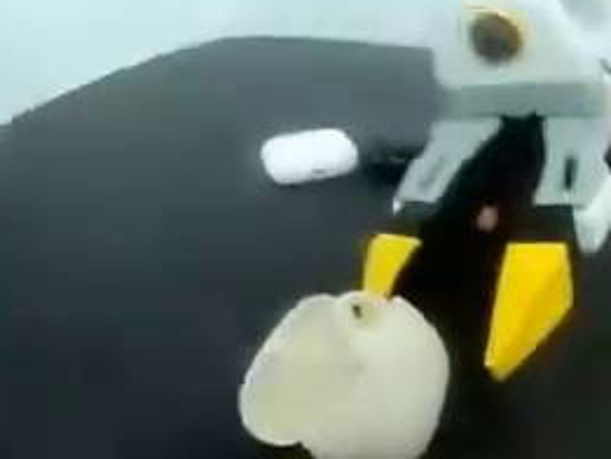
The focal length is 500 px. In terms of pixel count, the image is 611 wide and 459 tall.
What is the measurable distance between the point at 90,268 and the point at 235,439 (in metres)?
0.14

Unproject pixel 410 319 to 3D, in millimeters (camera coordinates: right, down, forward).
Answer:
(31, 27, 142)

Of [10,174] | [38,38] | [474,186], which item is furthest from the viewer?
[38,38]

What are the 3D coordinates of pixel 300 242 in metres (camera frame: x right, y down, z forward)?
(-0.002, 0.006, 0.247)

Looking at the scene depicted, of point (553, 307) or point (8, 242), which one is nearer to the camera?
point (553, 307)

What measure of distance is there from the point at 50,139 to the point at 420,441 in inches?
17.42

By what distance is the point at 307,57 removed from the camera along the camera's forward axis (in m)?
0.61

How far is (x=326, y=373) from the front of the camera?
133 mm

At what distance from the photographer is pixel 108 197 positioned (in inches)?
12.15

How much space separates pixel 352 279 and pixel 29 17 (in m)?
0.55

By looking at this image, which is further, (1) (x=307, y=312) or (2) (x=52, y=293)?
(2) (x=52, y=293)

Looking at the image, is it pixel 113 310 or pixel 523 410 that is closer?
pixel 523 410

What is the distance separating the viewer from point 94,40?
0.60m

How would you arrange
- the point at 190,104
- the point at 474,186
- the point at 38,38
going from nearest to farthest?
the point at 474,186, the point at 190,104, the point at 38,38

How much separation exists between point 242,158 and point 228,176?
2.9cm

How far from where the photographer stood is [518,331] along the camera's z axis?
0.452 feet

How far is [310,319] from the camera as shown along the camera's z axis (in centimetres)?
14.8

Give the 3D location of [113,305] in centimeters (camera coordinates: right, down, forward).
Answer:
(-9.0, 3.4, 21.5)

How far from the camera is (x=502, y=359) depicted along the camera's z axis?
0.447 ft

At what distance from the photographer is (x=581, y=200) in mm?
158

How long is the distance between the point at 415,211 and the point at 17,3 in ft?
1.85

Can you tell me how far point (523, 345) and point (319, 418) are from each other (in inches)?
2.66

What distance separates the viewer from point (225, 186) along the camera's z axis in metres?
0.31
